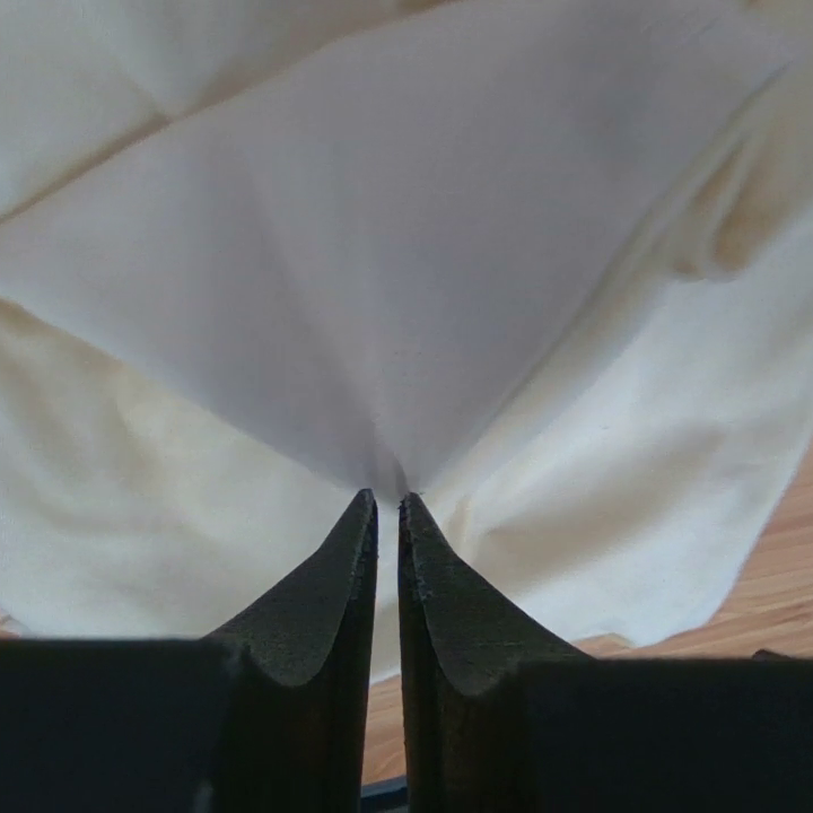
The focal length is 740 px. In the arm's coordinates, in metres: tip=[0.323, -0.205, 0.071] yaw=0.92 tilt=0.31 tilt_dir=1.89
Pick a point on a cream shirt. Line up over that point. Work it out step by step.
Cream shirt: pixel (370, 254)
Spot straight below the gripper: (359, 395)
Gap right in the image ≈ 0.004 m
Gap up in the image ≈ 0.034 m
Image right, in the arm's axes = (cos(yaw), sin(yaw)) = (cos(0.92), sin(0.92)) = (0.606, 0.796)
Image up, in the arm's axes = (-sin(yaw), cos(yaw)) = (-0.796, 0.606)
Move = gap right · image right + gap up · image up = 0.004 · (0.606, 0.796) + 0.034 · (-0.796, 0.606) = (-0.025, 0.024) m
New position = tip + move = (0.323, -0.205) + (-0.025, 0.024) = (0.298, -0.181) m
Distance to move = √((-0.025)² + 0.024²) = 0.035 m
Lined up already (within 0.02 m)? 0.035 ≥ 0.02, so no
